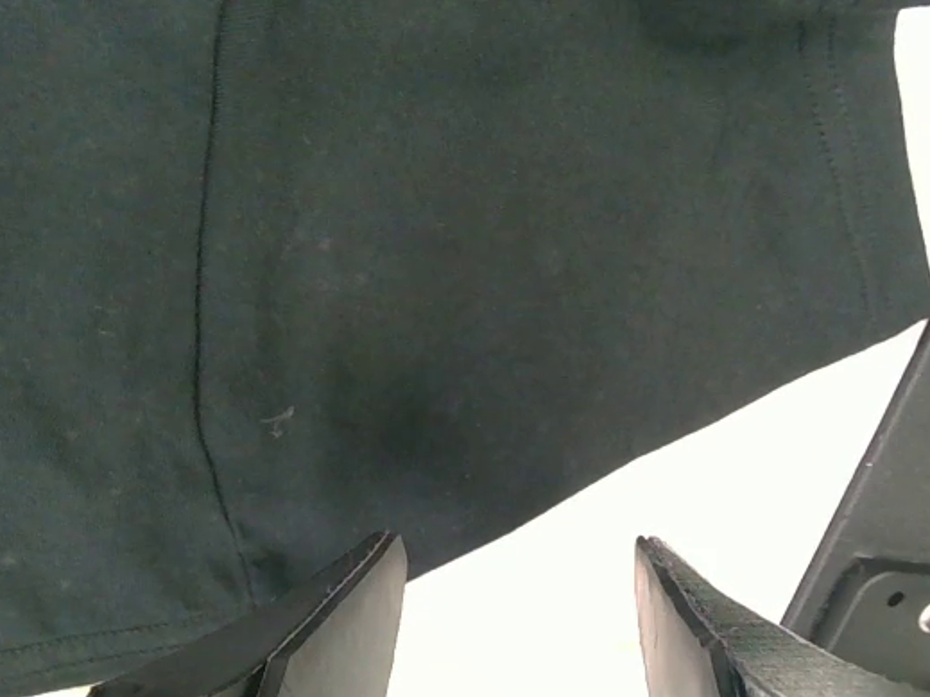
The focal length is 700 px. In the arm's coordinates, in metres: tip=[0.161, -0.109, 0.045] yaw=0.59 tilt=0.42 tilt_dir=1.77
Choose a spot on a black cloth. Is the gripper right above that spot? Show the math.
Black cloth: pixel (335, 269)
Where the gripper would land: (497, 461)
Error right in the image ≈ -0.034 m
Error up in the image ≈ 0.052 m
Image right, in the arm's axes = (cos(yaw), sin(yaw)) = (cos(0.59), sin(0.59)) = (0.831, 0.556)
Image up, in the arm's axes = (-sin(yaw), cos(yaw)) = (-0.556, 0.831)
Move = error right * image right + error up * image up = -0.034 * (0.831, 0.556) + 0.052 * (-0.556, 0.831) = (-0.057, 0.024) m
New position = tip + move = (0.161, -0.109) + (-0.057, 0.024) = (0.104, -0.085) m
Length of the move = sqrt((-0.057)^2 + 0.024^2) = 0.062 m
Lined up (within 0.02 m)? 0.062 >= 0.02, so no
